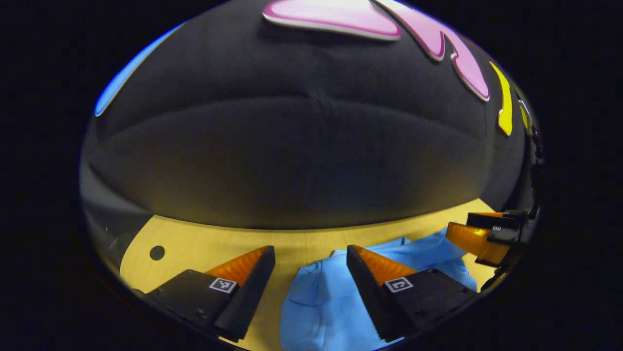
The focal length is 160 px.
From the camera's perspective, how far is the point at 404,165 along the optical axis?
0.572 feet

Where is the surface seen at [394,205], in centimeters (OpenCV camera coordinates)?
(13.9, 5.3, 24.5)

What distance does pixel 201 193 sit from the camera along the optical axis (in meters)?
0.181

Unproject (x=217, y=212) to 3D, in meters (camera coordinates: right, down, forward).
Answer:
(-0.164, 0.065, 0.224)

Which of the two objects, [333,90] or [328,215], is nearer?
[333,90]

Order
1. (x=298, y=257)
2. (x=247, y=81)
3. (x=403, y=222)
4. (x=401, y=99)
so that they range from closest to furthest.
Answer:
(x=247, y=81), (x=401, y=99), (x=298, y=257), (x=403, y=222)

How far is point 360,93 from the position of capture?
112 millimetres

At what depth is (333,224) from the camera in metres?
0.275

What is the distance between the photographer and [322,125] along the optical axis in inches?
5.13

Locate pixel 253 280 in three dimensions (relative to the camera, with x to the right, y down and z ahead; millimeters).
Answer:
(-41, 75, 77)

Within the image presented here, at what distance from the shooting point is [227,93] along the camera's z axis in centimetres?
9.7

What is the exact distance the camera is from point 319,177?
0.574 feet

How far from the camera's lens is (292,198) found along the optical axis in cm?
20.0

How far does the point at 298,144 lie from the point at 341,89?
68mm

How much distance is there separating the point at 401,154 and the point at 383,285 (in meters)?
0.154

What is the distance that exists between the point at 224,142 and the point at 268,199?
0.334 feet

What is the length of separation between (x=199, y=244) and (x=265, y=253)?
8.82 inches

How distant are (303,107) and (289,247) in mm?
245

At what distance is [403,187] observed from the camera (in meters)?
0.206

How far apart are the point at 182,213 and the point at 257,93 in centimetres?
31.1

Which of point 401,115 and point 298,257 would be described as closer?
point 401,115

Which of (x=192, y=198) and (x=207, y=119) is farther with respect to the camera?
(x=192, y=198)

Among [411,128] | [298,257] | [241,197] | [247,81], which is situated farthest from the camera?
[298,257]
